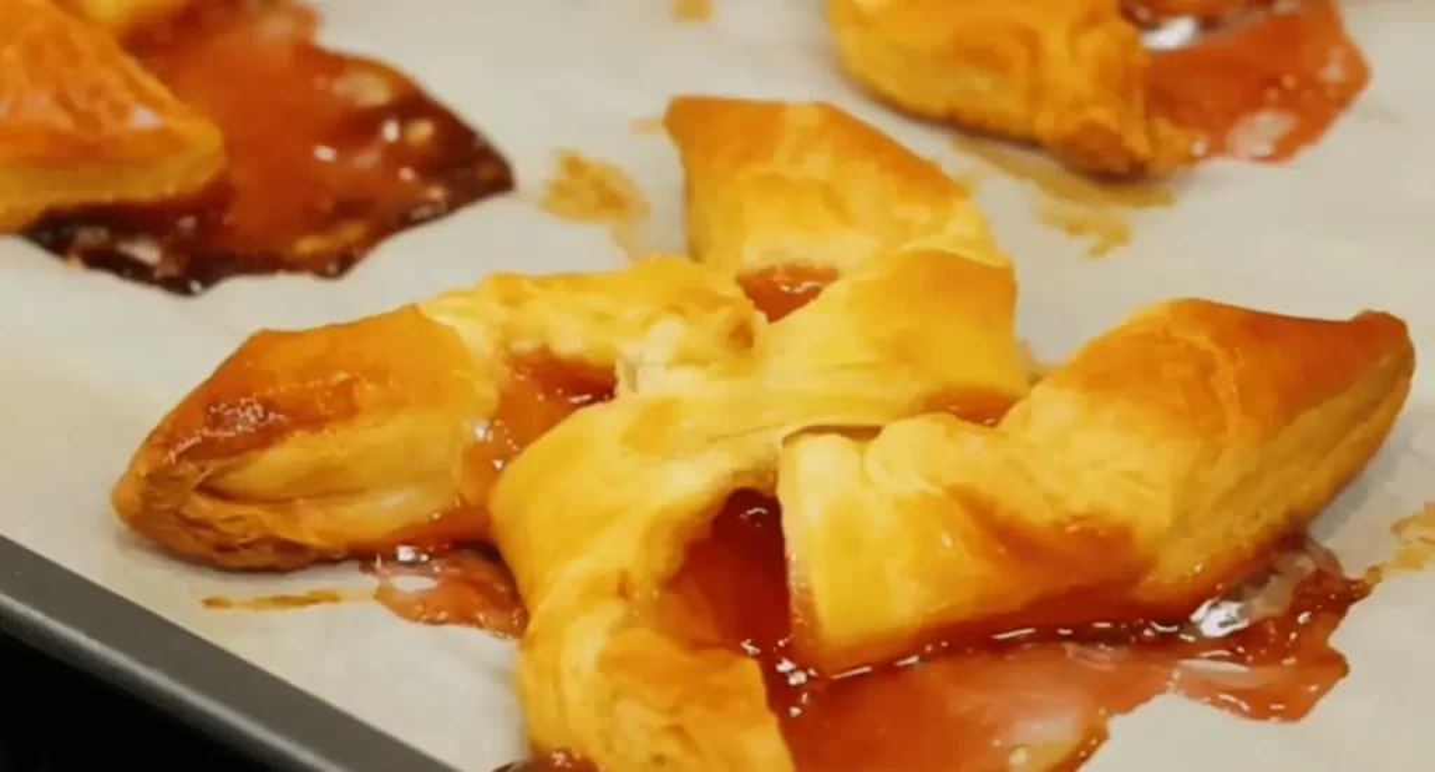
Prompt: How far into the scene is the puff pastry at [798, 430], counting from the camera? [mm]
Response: 209 millimeters

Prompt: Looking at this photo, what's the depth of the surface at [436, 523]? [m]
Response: 0.215 meters

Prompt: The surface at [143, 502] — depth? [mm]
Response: 208 millimeters

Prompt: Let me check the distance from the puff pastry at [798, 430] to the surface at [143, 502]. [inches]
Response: 2.2 inches

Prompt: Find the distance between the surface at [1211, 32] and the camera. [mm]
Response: 287 millimeters

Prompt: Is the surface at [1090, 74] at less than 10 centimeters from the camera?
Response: no

